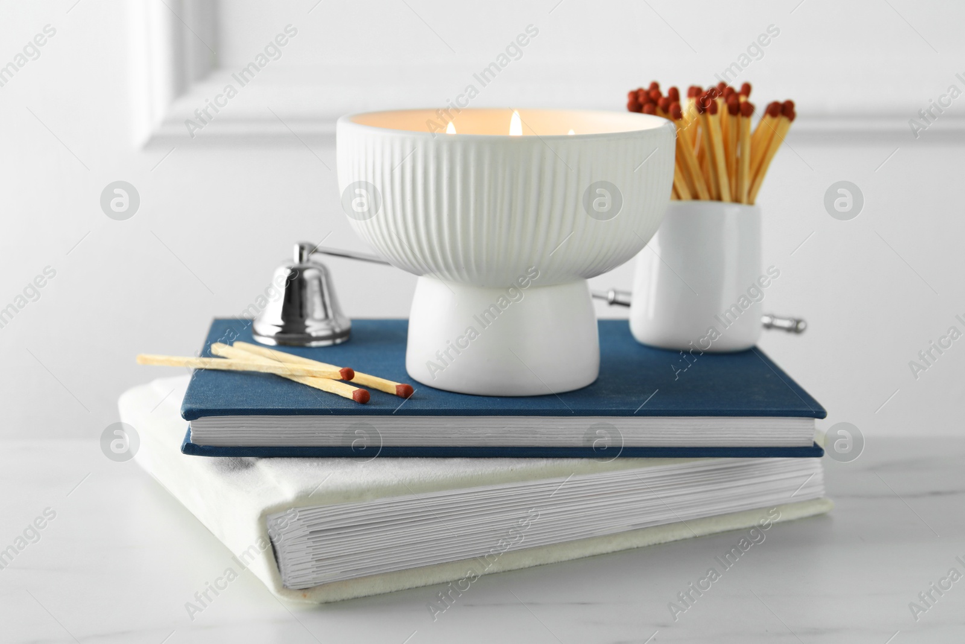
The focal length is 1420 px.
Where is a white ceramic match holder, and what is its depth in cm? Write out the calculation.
Location: (702, 278)
Edge pixels: (675, 347), (731, 203)
Apparent span = √((731 − 675)² + (347 − 203)²) = 155 px
Actual span ≈ 6.2 cm
Distance from the camera = focal length × actual span / apparent span = 1420 × 6.2 / 155 = 56.8 cm
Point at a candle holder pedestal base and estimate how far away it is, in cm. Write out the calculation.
Location: (502, 338)
Edge pixels: (409, 334), (598, 342)
Apparent span = √((598 − 409)² + (342 − 334)²) = 189 px
Actual span ≈ 6.7 cm
Distance from the camera = focal length × actual span / apparent span = 1420 × 6.7 / 189 = 50.3 cm
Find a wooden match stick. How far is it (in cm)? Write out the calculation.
Location: (237, 365)
Edge pixels: (137, 357), (340, 375)
Apparent span = √((340 − 137)² + (375 − 357)²) = 204 px
Actual span ≈ 7.4 cm
Distance from the camera = focal length × actual span / apparent span = 1420 × 7.4 / 204 = 51.5 cm
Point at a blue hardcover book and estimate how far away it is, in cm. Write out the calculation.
Location: (505, 426)
Edge pixels: (181, 407), (823, 411)
Apparent span = √((823 − 181)² + (411 − 407)²) = 642 px
Actual span ≈ 22.1 cm
Distance from the camera = focal length × actual span / apparent span = 1420 × 22.1 / 642 = 48.9 cm
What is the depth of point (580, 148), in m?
0.460
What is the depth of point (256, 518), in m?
0.445
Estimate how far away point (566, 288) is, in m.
0.508
